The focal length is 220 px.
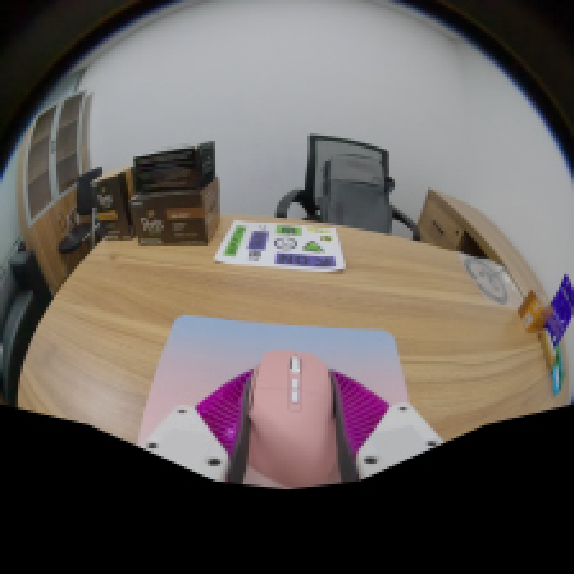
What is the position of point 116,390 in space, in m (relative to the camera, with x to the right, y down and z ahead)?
(-0.183, 0.112, 0.164)

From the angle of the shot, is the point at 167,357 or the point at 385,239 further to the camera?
the point at 385,239

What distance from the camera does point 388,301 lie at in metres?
0.30

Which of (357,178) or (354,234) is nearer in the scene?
(354,234)

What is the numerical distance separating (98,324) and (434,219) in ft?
4.42

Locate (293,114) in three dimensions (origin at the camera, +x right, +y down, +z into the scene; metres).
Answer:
(0.038, -1.082, 1.097)

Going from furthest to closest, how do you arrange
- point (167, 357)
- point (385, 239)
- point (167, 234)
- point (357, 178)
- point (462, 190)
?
point (462, 190), point (357, 178), point (385, 239), point (167, 234), point (167, 357)

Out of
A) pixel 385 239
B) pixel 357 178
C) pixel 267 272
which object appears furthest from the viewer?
pixel 357 178

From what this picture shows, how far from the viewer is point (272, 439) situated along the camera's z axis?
97 millimetres

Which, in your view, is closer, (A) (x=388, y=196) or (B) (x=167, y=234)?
(B) (x=167, y=234)

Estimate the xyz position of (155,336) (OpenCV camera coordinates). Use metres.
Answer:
(-0.155, 0.059, 0.225)

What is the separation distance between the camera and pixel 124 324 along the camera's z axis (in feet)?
0.76

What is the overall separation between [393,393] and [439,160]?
66.91 inches

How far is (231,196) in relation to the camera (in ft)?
4.94

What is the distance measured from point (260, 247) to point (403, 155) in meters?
1.43

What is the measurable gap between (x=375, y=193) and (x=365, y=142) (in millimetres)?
601

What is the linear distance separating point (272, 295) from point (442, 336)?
0.24m

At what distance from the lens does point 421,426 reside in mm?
69

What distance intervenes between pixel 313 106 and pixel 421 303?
54.02 inches

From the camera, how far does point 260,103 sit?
1052mm

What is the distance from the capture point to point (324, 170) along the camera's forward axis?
0.91 m

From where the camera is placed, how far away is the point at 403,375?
20.6 centimetres

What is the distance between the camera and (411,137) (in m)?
1.07
